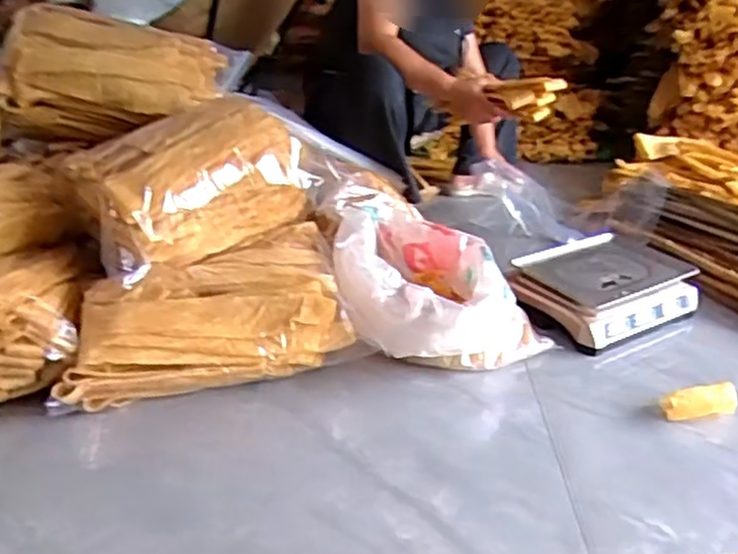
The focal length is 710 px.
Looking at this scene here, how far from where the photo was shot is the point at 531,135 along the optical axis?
233.8 cm

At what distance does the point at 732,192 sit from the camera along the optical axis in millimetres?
1745

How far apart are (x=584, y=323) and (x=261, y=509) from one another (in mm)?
663

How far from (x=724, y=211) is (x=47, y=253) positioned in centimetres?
142.0

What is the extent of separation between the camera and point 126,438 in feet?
3.494

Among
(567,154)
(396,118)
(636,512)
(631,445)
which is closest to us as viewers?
(636,512)

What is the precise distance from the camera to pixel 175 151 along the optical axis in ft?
3.971

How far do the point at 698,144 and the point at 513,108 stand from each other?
90.5cm

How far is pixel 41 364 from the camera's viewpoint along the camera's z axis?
1076 mm

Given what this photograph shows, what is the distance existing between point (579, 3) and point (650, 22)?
25.3cm

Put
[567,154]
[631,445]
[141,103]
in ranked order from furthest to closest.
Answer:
[567,154]
[141,103]
[631,445]

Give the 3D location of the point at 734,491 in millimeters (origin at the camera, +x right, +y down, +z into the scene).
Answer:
(484, 283, 903)

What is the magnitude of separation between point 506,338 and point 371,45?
800mm

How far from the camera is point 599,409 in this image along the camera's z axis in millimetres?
1123

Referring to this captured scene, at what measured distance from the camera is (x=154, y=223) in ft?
3.881

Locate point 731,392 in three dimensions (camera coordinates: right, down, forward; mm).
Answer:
(571, 183, 1076)

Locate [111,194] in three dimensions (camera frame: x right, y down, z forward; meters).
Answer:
(-0.403, -0.129, 1.166)

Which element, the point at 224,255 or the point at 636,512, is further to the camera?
the point at 224,255

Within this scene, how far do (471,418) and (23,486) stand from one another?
0.624 meters

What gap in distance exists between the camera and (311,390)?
1174 mm

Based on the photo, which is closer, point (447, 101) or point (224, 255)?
point (224, 255)

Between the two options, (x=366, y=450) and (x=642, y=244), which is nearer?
(x=366, y=450)

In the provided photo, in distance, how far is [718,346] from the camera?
129.5cm
